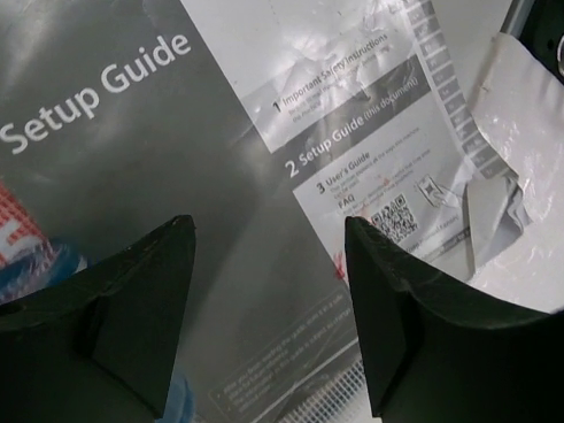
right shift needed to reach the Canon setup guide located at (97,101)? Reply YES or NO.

NO.

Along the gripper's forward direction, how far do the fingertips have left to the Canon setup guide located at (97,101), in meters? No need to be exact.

~0.04 meters.

